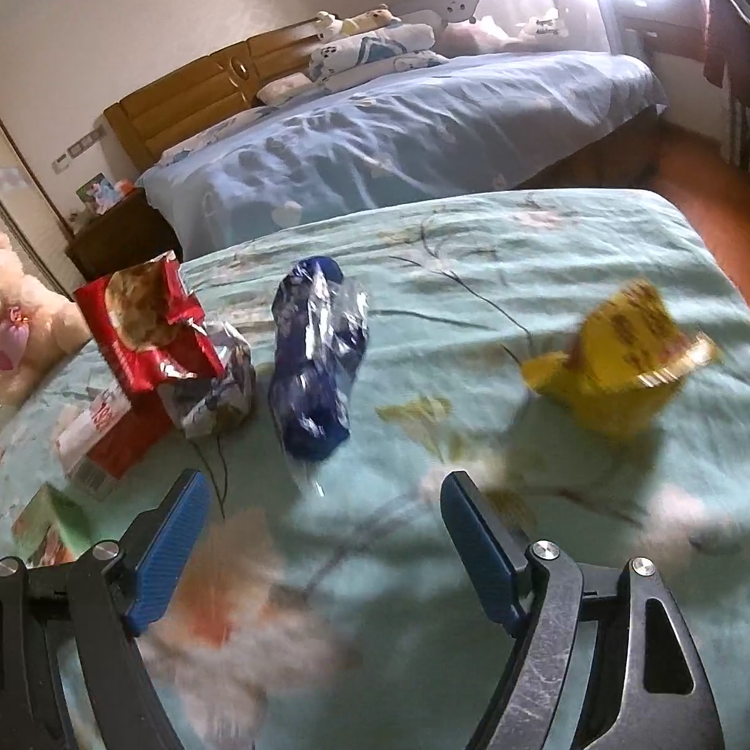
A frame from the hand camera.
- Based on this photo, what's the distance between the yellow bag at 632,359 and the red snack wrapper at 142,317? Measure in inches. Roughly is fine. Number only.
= 8
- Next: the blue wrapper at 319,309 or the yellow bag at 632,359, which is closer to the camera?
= yellow bag
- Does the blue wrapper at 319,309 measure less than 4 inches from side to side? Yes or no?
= yes
